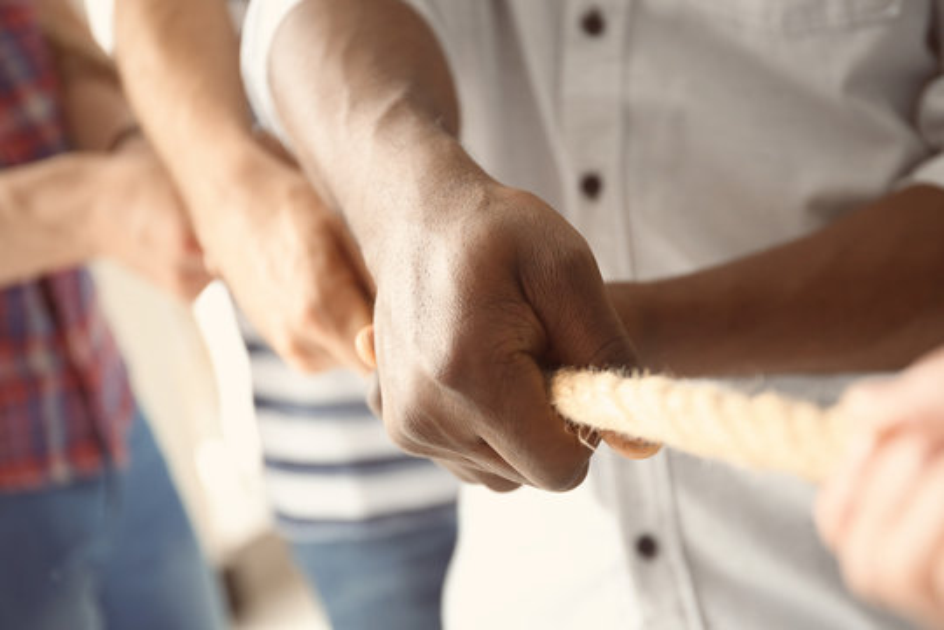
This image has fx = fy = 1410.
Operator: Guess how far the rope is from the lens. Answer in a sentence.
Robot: The camera is 79.7 cm from the rope.
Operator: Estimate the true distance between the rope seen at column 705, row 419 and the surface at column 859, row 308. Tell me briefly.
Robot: 43.2 cm
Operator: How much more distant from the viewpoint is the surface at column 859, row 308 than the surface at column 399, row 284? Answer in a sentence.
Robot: The surface at column 859, row 308 is 16.9 cm farther back.
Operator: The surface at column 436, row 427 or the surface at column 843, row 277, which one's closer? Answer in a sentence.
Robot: The surface at column 436, row 427 is closest.
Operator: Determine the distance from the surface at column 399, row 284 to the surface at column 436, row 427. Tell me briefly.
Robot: Roughly 10.6 cm.
